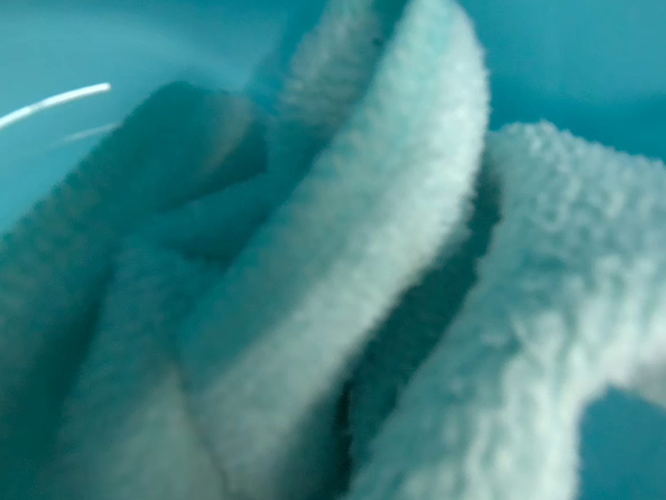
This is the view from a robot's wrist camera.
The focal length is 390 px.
Find the distance between the surface at (56, 10) and the camera. Use cm. Tell me briefly. The surface at (56, 10) lies at roughly 8 centimetres from the camera.
Is the surface at (530, 128) out past 10 centimetres from the camera? No
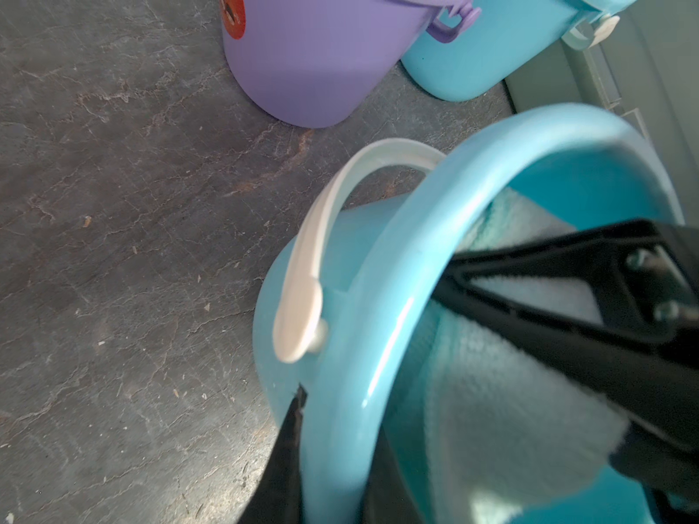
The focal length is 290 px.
Find the distance between the surface at (382, 268) and the camera. Use cm. Tell me briefly. The surface at (382, 268) lies at roughly 7 centimetres from the camera.
Is the surface at (314, 489) out past 4 centimetres from the camera? Yes
